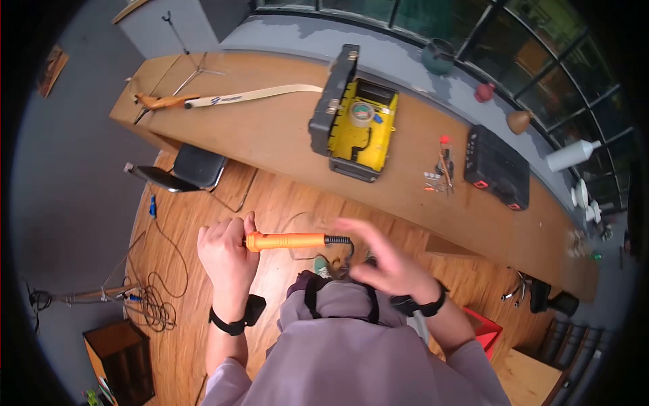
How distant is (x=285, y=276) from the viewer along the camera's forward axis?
4.559ft

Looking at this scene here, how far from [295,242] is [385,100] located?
29.77 inches

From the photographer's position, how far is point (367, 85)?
702 mm

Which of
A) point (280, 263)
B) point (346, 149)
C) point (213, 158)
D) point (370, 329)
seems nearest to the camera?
point (370, 329)

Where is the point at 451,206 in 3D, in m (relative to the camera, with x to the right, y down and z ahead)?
(0.507, -0.010, 0.737)

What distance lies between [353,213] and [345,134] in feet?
2.688

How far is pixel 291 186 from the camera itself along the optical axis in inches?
60.20

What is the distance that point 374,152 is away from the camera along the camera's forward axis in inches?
29.50

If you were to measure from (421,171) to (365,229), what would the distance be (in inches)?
22.95

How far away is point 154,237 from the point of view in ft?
4.598

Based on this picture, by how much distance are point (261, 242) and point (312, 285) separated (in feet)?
1.278

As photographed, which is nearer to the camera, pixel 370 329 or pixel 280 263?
pixel 370 329

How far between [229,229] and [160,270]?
184.8 centimetres

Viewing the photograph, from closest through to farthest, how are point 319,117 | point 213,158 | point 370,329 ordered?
1. point 370,329
2. point 319,117
3. point 213,158

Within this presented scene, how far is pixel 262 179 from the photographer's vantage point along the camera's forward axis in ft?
4.990

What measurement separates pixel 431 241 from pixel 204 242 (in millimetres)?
1596

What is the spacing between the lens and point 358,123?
2.402 ft

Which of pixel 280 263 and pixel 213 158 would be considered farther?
pixel 280 263

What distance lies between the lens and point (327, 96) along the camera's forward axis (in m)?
0.474

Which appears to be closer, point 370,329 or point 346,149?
point 370,329

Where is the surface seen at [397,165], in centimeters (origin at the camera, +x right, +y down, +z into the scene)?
(27.2, -16.8, 76.4)

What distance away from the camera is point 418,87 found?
2.316ft

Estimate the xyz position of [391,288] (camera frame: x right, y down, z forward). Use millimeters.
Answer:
(93, 115, 273)
